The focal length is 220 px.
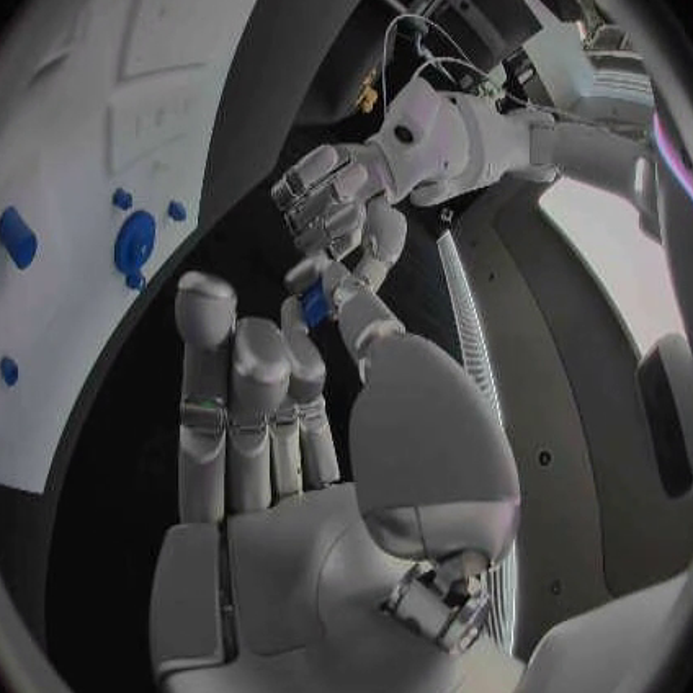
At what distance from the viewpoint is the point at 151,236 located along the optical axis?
181mm

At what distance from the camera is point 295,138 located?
5.307 feet

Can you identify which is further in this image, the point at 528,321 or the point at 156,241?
the point at 528,321

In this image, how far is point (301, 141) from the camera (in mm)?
1672

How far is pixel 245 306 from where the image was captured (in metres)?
0.827

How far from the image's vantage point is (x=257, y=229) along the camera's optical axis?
39.54 inches

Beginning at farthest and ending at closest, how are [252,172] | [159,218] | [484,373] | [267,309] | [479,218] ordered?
[479,218] → [484,373] → [267,309] → [252,172] → [159,218]

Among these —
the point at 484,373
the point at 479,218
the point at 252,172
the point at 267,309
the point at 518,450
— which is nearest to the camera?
the point at 252,172

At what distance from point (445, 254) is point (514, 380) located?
1714mm

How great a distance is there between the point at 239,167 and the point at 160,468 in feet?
2.135

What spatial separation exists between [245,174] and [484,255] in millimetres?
2422

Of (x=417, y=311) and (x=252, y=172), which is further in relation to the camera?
(x=417, y=311)

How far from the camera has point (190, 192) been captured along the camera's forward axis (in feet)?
0.806

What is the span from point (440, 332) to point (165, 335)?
1899 mm

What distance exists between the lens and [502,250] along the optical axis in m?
1.855

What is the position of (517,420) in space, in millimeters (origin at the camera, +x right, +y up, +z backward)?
(1256, -419, -1305)

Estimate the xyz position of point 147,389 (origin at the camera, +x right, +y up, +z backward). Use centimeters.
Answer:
(-60.6, -9.9, -50.2)

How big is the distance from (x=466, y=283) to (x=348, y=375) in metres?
1.864

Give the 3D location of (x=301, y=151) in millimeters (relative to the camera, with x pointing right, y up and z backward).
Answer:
(-367, 1335, -1591)

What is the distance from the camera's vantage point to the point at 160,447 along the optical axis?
47.3 centimetres

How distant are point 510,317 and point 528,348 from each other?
0.990 feet

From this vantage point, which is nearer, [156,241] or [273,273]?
[156,241]

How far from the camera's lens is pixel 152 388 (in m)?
0.514
